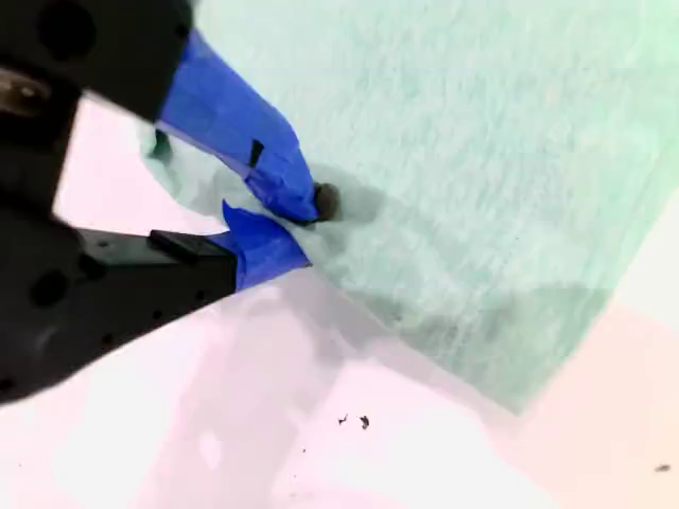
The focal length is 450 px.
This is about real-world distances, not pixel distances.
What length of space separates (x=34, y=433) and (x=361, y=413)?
0.206m

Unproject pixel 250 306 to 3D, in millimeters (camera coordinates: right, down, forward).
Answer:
(-43, 26, 177)

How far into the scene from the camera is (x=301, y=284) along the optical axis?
0.165 m

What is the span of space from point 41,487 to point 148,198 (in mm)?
177

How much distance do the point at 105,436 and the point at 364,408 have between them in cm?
14.3

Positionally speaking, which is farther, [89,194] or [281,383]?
[89,194]

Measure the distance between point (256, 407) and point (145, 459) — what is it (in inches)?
2.77

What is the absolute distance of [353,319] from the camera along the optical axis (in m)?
0.152

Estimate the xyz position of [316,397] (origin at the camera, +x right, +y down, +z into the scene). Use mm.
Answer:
(-16, 57, 157)

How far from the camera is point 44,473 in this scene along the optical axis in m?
0.241

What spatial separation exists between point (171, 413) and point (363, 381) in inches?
3.82

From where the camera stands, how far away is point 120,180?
222 mm

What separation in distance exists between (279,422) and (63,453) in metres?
0.144

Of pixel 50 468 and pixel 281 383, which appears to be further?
pixel 50 468

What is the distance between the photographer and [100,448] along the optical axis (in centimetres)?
21.8

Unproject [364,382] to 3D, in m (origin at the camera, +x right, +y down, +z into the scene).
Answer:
(0.000, 0.049, 0.148)

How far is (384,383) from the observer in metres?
0.145

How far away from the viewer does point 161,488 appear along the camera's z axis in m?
0.194

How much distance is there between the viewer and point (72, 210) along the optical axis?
0.794 ft

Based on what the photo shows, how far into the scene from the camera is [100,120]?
23.4 cm
